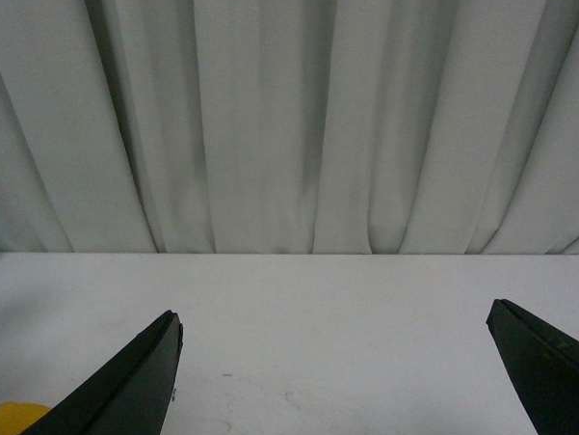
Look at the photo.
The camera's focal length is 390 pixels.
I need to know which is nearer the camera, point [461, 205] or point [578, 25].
point [578, 25]
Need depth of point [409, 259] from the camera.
57.5 centimeters
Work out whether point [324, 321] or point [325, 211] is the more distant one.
point [325, 211]
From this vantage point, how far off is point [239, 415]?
35.3 centimeters
